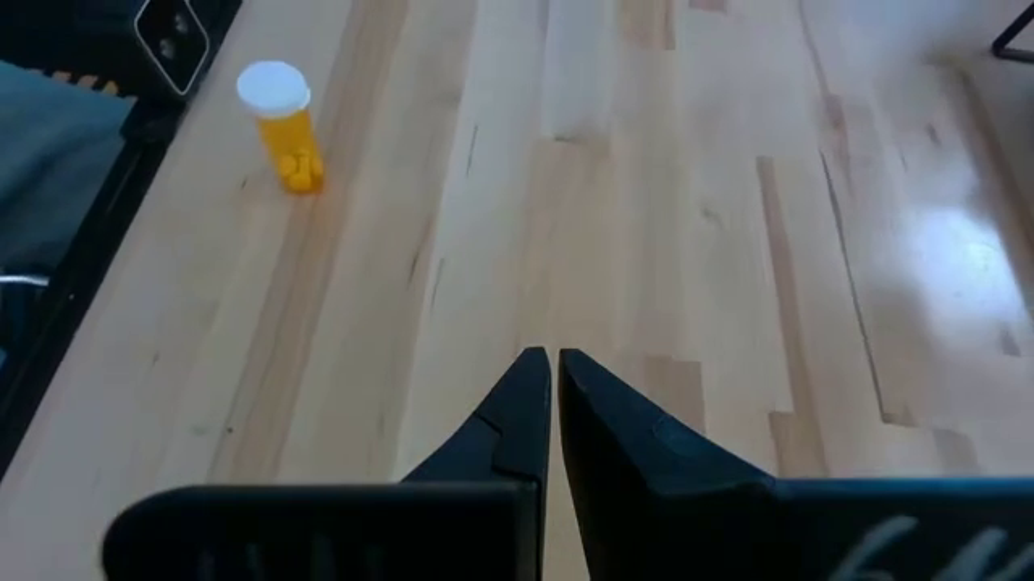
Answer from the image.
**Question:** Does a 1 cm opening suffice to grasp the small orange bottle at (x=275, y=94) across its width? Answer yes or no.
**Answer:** No

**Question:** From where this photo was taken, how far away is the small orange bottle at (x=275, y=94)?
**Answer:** Roughly 21.1 cm from the viewpoint.

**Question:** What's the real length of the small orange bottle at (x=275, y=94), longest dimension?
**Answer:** 6.3 cm.

